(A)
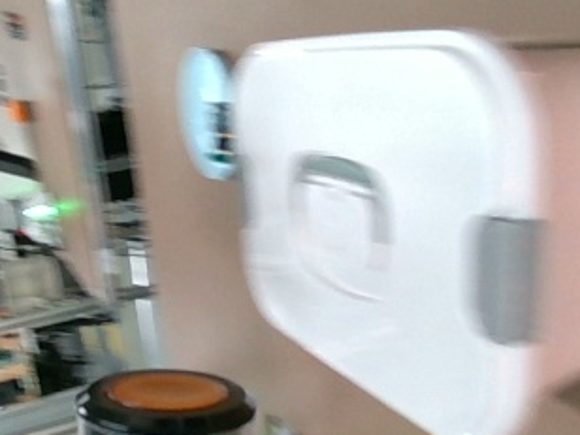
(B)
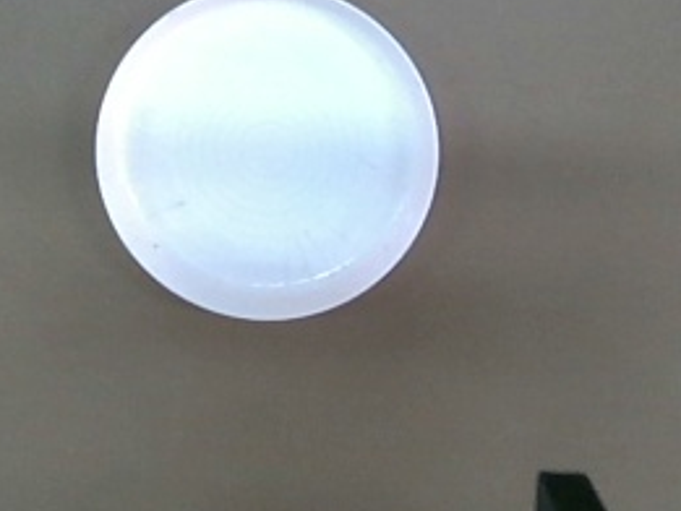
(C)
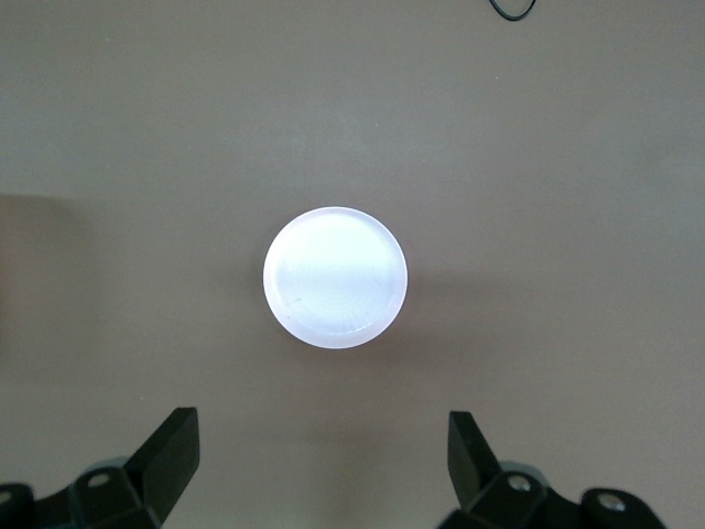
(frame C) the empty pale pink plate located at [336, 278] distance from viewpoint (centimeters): 55.5
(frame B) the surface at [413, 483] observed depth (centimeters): 60.8
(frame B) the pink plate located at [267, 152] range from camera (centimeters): 54.9
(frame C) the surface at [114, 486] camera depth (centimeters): 10.5
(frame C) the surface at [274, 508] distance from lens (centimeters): 60.7
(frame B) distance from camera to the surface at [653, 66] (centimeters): 54.6
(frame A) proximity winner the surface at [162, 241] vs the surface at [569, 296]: surface at [569, 296]
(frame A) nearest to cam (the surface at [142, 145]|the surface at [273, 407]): surface at [273, 407]
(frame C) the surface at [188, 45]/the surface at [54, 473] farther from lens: surface at [54, 473]
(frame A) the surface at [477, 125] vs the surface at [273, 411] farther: surface at [273, 411]
